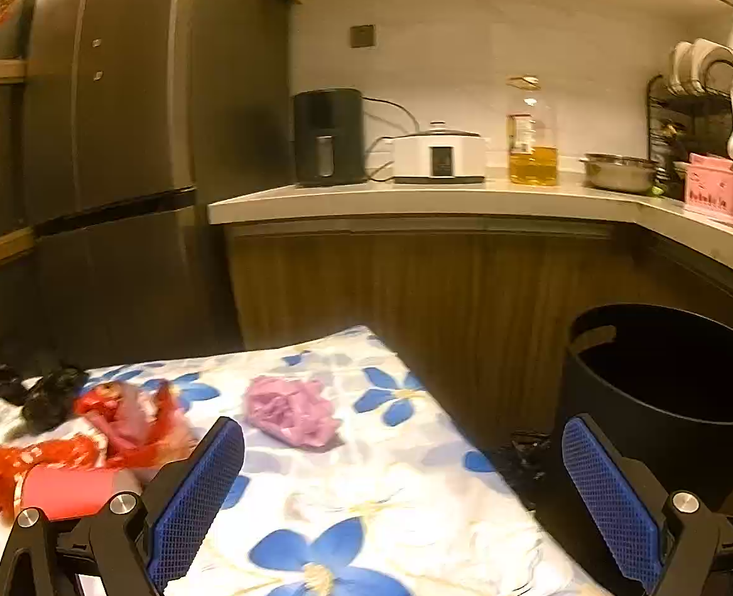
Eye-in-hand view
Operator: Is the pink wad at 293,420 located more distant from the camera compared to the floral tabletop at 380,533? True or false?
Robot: True
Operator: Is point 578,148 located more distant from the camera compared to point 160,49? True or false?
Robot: True
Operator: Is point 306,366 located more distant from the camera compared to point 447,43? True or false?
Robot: False
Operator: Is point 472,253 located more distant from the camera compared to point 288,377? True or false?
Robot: True
